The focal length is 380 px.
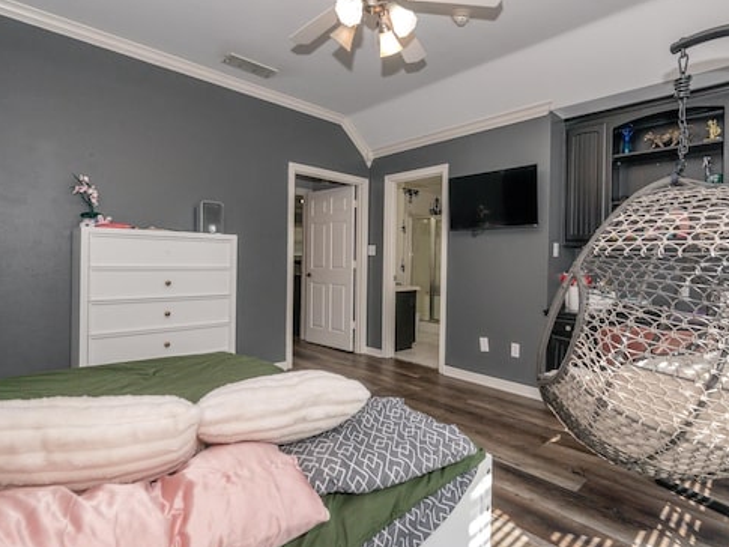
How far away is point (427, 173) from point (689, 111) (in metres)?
2.29

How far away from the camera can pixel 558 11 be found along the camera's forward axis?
2.29 m

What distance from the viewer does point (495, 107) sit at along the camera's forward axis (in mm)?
3348

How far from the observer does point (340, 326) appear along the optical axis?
4908 mm

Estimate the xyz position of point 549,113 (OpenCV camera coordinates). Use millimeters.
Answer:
(1591, -1368, 3087)

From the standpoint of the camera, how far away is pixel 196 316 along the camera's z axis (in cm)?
309

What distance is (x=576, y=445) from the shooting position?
92.0 inches

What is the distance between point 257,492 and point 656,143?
341 centimetres

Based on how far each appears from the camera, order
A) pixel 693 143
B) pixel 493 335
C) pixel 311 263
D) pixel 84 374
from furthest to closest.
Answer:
1. pixel 311 263
2. pixel 493 335
3. pixel 693 143
4. pixel 84 374

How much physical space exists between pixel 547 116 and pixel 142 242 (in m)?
3.31

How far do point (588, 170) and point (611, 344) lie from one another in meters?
2.31

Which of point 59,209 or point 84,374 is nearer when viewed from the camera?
point 84,374

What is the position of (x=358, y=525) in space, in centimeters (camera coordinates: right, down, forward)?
(-1, 55, 86)

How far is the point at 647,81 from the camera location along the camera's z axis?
2.46 meters

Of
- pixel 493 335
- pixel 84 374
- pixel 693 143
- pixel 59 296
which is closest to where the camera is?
pixel 84 374

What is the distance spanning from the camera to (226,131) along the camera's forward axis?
11.9 feet

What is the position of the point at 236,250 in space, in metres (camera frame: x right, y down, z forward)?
(-1.07, -0.21, 3.45)

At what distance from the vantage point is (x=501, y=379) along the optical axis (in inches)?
137

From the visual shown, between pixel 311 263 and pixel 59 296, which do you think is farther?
pixel 311 263

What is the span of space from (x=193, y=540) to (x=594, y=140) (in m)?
3.50

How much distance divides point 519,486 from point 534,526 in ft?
1.00

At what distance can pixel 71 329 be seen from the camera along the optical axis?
9.83 ft
